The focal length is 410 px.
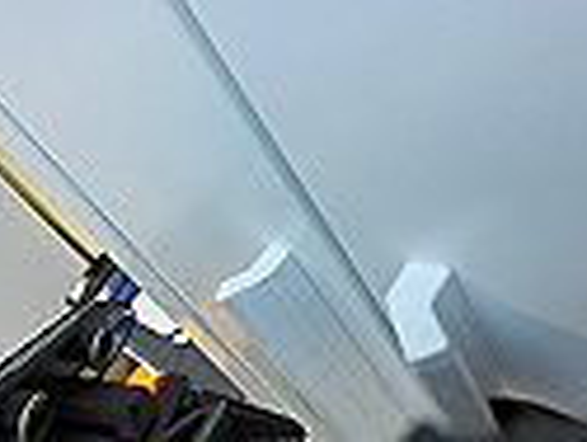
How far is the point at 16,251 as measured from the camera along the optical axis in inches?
71.29

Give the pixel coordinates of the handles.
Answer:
(302,336)

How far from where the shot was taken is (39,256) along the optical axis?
6.133 ft

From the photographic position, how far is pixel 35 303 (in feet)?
6.08

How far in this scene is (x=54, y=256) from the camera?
1909 mm
